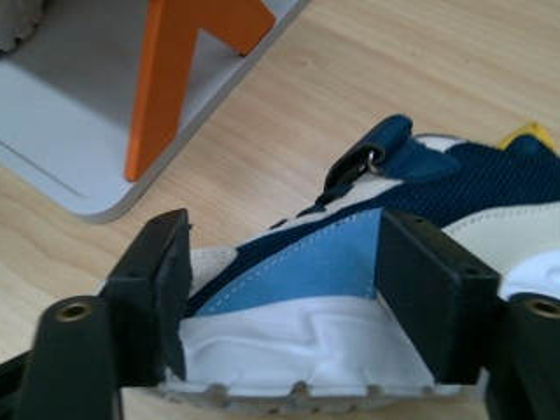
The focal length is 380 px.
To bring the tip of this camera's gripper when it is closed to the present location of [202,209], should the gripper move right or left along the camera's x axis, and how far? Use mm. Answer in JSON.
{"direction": "left", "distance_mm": 44}

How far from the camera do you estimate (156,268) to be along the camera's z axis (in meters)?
0.073

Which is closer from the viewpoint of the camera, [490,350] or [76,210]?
[490,350]

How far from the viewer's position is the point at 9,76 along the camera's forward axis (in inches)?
9.14

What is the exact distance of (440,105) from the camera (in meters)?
0.248

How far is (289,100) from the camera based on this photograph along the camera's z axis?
0.244 meters

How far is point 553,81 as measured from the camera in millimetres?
260

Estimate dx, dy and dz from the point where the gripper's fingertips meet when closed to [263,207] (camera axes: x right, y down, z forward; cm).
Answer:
(-1.0, -0.8, 10.0)

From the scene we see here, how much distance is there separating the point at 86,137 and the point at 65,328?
18.6cm

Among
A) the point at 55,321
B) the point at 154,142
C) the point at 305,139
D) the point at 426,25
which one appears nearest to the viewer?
the point at 55,321

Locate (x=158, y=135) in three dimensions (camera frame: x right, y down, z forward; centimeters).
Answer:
(-6.5, -4.0, 19.8)

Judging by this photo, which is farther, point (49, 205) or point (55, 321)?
point (49, 205)

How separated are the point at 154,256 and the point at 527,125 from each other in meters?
0.248

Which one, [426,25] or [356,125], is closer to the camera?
[356,125]

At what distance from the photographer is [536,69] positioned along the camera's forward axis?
10.36 inches

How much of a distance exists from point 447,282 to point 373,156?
114mm

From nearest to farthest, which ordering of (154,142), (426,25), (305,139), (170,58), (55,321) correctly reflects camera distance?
1. (55,321)
2. (170,58)
3. (154,142)
4. (305,139)
5. (426,25)

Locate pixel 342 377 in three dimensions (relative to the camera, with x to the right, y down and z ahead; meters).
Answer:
(0.017, 0.046, 0.106)

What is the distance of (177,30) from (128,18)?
0.116 metres

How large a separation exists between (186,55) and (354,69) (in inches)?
4.77

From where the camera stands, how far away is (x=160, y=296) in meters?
0.070

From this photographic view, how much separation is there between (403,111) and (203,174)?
13.1 centimetres

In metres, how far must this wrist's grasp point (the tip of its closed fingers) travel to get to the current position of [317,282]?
0.029

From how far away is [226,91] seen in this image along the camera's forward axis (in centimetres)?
24.1

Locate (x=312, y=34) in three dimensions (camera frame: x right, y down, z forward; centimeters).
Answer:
(2.2, -12.4, 26.9)

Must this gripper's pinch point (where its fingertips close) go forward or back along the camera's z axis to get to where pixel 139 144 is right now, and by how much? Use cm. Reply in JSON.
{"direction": "forward", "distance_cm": 7.5}

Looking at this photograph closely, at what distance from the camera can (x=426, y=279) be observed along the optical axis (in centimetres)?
8.0
